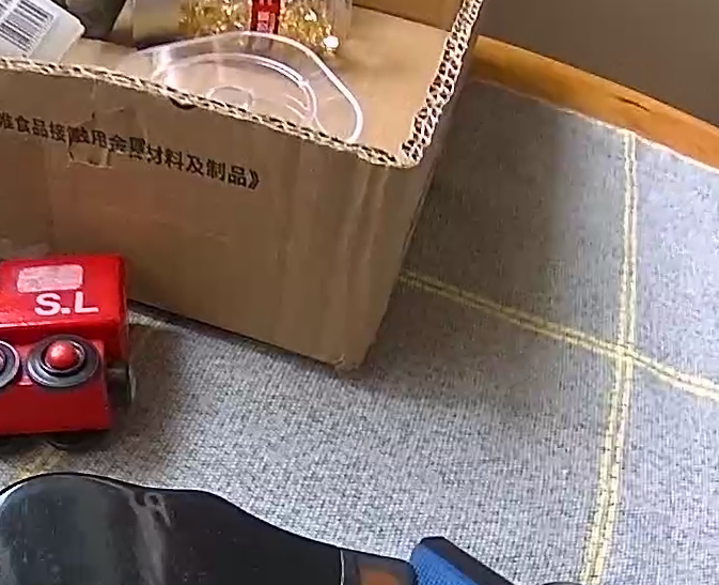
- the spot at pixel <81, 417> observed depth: 8 inches
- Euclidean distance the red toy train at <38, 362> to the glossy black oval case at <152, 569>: 3 inches
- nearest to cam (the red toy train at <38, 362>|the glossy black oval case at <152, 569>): The glossy black oval case
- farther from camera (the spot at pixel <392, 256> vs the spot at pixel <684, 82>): The spot at pixel <684, 82>
